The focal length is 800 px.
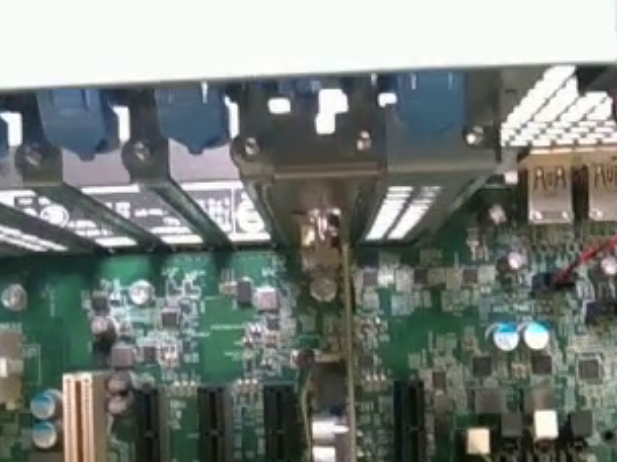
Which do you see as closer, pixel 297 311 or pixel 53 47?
pixel 53 47

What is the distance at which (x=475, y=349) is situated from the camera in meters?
0.25

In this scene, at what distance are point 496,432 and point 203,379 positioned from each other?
0.09 metres

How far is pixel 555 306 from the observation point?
25.5 centimetres

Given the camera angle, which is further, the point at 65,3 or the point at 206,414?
the point at 206,414

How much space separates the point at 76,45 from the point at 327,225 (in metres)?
0.10

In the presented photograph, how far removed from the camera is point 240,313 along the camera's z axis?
0.26 meters

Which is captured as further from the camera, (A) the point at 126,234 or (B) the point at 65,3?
(A) the point at 126,234

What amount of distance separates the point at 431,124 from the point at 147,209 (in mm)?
76

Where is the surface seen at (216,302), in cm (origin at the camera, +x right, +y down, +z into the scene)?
(-3.0, 2.4, 25.7)

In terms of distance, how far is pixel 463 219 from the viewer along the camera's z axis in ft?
0.85

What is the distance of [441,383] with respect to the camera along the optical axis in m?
0.25

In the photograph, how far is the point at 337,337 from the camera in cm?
25.4

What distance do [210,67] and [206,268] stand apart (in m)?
0.16

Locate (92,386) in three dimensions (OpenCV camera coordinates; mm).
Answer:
(-66, 48, 240)

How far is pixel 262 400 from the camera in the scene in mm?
246

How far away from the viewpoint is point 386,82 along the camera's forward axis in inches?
5.73
